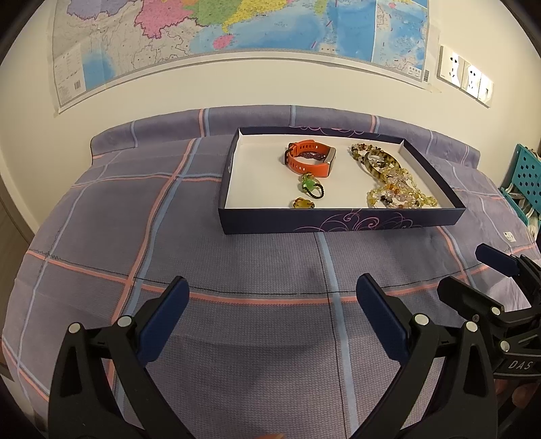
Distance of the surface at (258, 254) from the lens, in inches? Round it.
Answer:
7
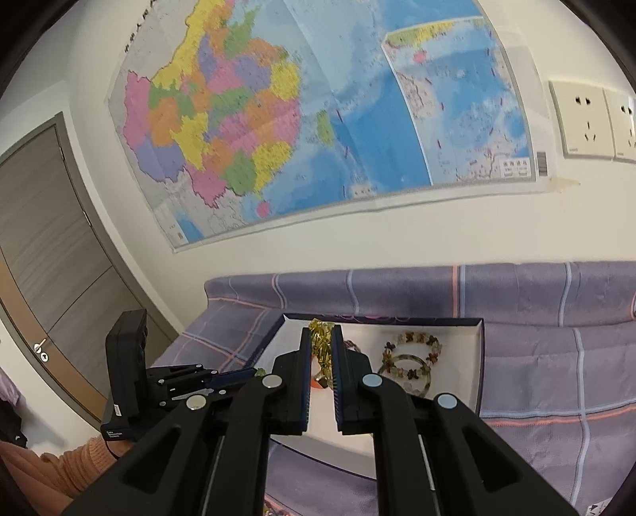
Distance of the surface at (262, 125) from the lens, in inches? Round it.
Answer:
12
